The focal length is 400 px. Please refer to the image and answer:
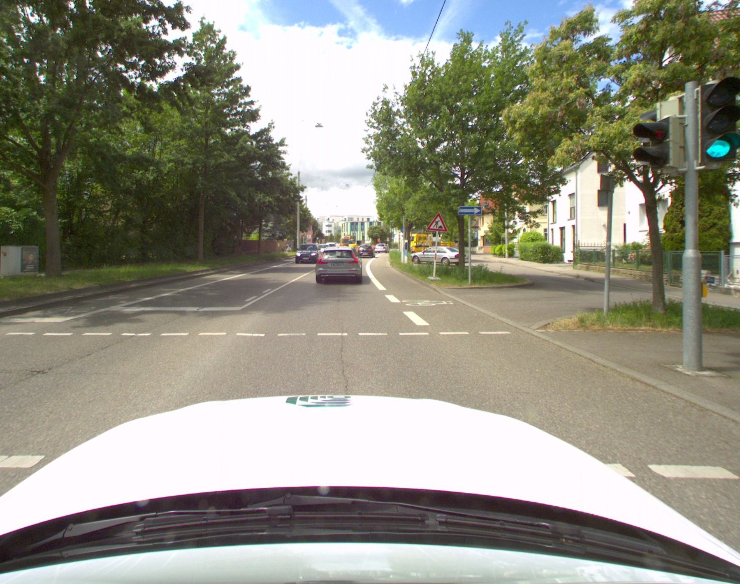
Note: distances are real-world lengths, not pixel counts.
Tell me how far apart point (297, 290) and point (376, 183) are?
32.3 metres

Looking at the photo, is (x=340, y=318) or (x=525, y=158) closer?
(x=340, y=318)

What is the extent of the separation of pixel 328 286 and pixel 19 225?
14.5 metres

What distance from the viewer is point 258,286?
14.7 meters

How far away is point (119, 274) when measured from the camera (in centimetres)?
1463

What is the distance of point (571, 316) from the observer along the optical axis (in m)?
8.31

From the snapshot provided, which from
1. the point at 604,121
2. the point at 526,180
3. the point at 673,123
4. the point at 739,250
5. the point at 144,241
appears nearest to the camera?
the point at 673,123

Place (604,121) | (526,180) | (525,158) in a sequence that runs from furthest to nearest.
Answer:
(526,180), (525,158), (604,121)

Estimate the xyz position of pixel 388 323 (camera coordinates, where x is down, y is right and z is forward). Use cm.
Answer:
(58, 28, 802)

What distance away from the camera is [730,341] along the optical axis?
22.8 feet

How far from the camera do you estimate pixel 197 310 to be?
935 cm

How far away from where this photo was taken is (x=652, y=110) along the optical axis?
18.0 ft

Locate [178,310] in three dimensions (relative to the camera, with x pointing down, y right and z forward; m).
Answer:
(0.45, -4.64, 9.15)

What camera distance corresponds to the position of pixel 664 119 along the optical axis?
5118mm

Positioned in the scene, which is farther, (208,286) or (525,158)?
(208,286)

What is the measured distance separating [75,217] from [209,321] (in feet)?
62.1

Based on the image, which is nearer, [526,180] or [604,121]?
[604,121]

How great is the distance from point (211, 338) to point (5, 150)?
9550 millimetres

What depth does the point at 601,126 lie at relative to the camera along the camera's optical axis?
7.00 m

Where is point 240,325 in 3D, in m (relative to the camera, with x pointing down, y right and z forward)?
(0.64, -2.53, 7.50)

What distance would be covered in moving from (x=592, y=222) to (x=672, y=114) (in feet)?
110

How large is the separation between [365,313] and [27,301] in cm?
845

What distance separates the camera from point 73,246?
1882 centimetres
